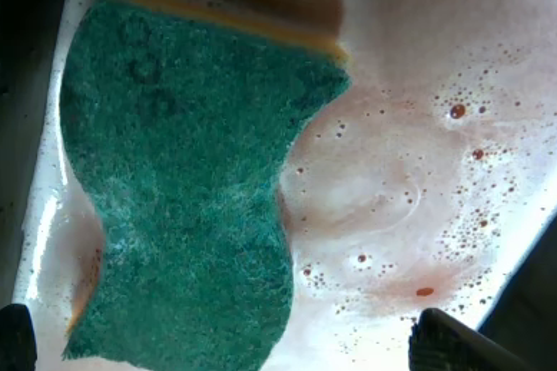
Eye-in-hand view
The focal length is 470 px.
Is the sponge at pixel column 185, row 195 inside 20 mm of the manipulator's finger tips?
nope
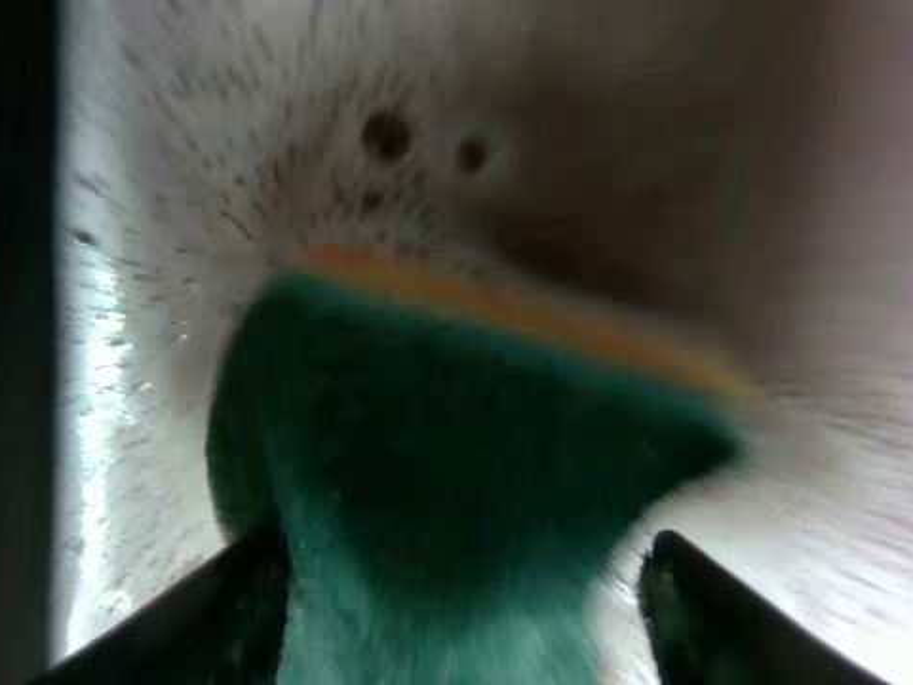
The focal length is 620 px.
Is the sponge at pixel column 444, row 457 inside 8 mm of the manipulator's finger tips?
nope
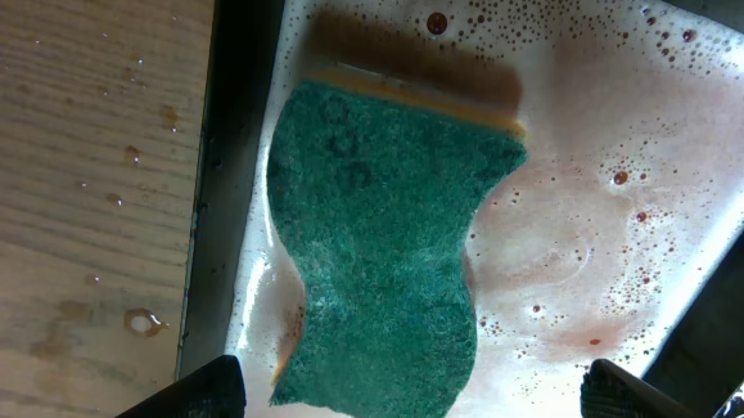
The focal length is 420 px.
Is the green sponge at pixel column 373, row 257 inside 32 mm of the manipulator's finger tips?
nope
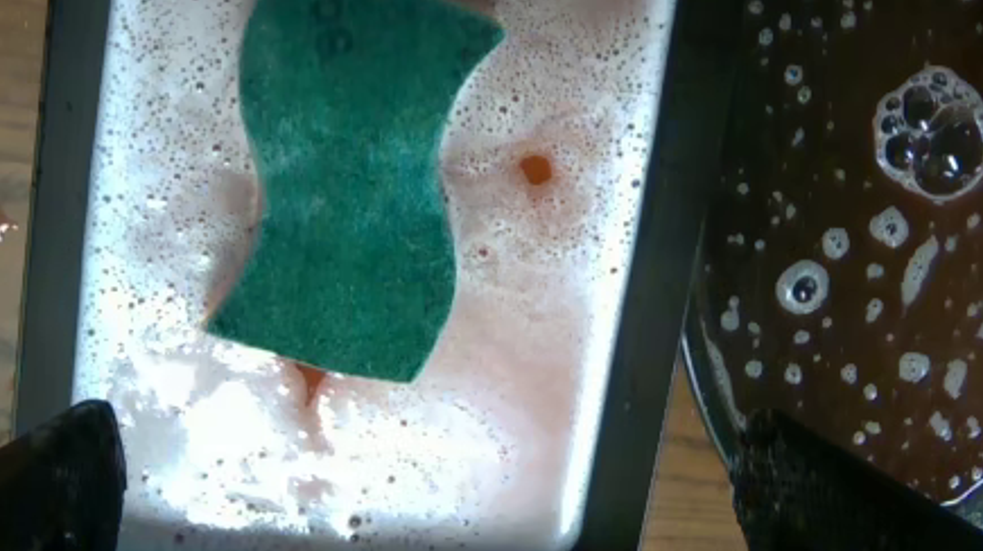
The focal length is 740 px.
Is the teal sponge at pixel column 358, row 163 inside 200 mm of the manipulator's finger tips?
yep
